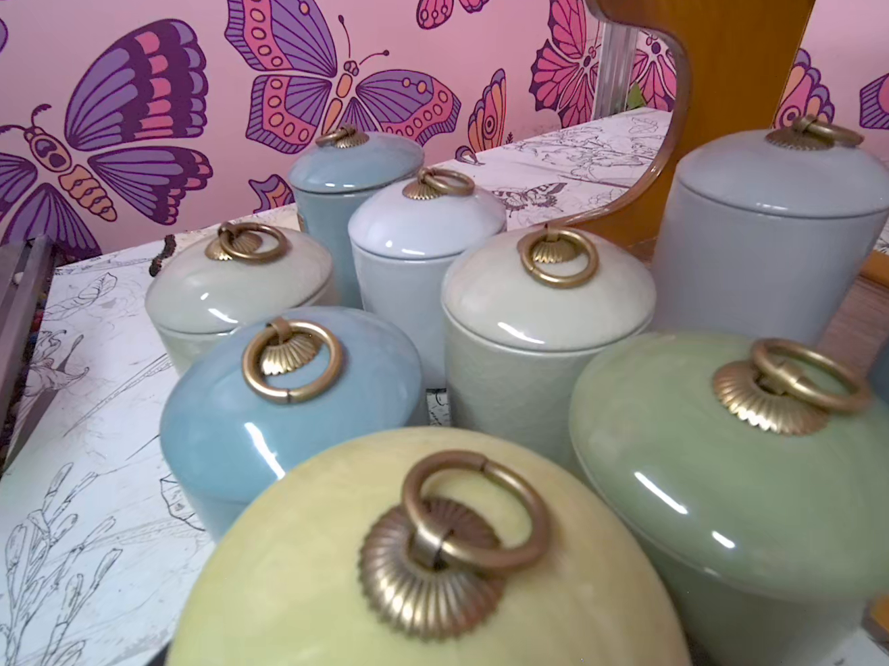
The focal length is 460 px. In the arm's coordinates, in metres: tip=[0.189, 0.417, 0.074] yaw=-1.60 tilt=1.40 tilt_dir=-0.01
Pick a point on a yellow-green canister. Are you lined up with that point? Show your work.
Yellow-green canister: pixel (422, 633)
Spot straight below the gripper: (430, 624)
Gap right in the picture: about 0.002 m
Gap up in the picture: about -0.021 m
Picture right, in the arm's axes = (cos(yaw), sin(yaw)) = (cos(-1.60), sin(-1.60)) = (-0.029, -1.000)
Picture up, in the arm's axes = (-sin(yaw), cos(yaw)) = (1.000, -0.029)
Move = gap right * picture right + gap up * picture up = 0.002 * (-0.029, -1.000) + (-0.021) * (1.000, -0.029) = (-0.021, -0.001) m
Goal = tip + move = (0.189, 0.417) + (-0.021, -0.001) = (0.168, 0.416) m
Length of the move = sqrt((-0.021)^2 + (-0.001)^2) = 0.021 m
Lined up (within 0.02 m)? 0.021 >= 0.02, so no
